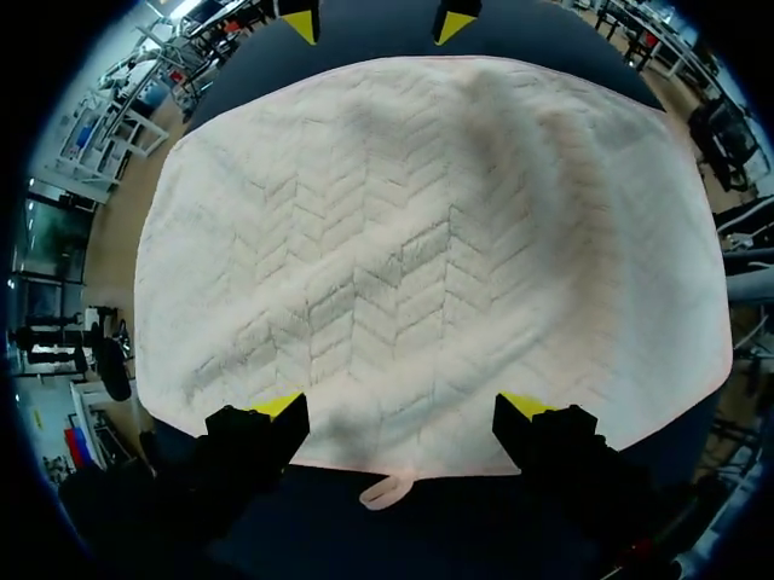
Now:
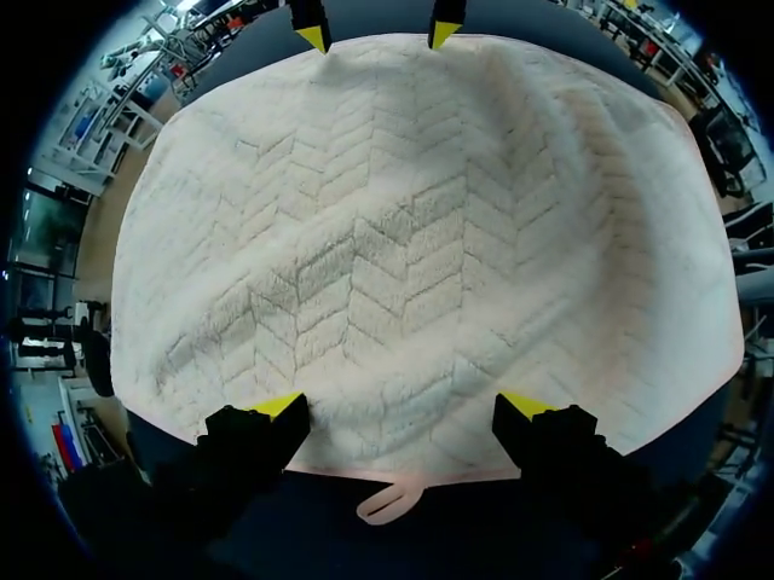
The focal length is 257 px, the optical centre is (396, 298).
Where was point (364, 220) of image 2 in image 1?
[361, 268]
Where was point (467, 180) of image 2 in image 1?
[450, 225]
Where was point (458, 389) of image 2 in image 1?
[439, 403]
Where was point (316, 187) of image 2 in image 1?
[319, 233]
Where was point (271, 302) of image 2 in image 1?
[288, 333]
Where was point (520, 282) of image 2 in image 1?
[493, 315]
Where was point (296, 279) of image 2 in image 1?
[308, 316]
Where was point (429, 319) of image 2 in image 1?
[416, 347]
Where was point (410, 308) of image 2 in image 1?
[401, 339]
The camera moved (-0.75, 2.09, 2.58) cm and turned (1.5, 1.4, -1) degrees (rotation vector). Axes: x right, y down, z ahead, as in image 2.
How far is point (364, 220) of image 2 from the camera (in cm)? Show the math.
Match in image 1: (361, 268)
Lens distortion: small
Without the rotation = (361, 268) rotated by (-1.5, -1.4, 1) degrees = (355, 274)
Parallax in y = 274 − 220 = 54 px
Pixels from centre = 274 − 298 = -24 px
Depth = (focal length × move down − pixels from centre × move ahead) ÷ parallax = (257 × 2.09 − (-24) × 2.58) ÷ 54 = (537.13 − (-61.92)) ÷ 54 = 599.05 ÷ 54 = 11.1 cm
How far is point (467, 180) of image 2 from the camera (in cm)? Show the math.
Match in image 1: (450, 225)
Lens distortion: too large to triangulate
Estimated depth ≈ 11.2 cm
